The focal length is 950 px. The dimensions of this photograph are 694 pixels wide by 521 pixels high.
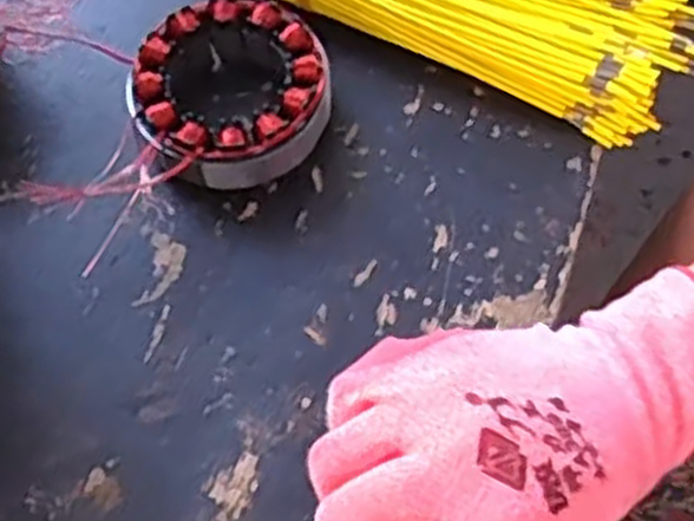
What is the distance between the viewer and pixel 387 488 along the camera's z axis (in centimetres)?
27.4

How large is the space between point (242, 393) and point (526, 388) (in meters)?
0.14

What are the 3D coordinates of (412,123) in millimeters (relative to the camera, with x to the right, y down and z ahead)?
(31, -65, 444)

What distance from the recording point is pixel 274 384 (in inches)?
15.29

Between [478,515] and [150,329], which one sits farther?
[150,329]

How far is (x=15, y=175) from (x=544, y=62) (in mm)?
250

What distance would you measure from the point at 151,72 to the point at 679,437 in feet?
0.86

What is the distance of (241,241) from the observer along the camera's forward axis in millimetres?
419

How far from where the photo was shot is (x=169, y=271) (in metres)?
0.41

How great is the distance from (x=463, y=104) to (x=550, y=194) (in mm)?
62

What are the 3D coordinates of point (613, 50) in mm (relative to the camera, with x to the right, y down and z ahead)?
(123, -97, 426)

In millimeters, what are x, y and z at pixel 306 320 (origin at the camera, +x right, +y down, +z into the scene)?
(-17, 24, 399)

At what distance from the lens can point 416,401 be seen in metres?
0.29

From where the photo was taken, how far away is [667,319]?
0.31 metres

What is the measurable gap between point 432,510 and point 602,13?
0.27 m

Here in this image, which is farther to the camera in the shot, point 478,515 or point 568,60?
point 568,60

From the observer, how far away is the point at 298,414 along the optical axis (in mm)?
383

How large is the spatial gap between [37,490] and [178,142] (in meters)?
0.15

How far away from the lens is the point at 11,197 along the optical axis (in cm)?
43.5

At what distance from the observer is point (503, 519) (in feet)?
0.89
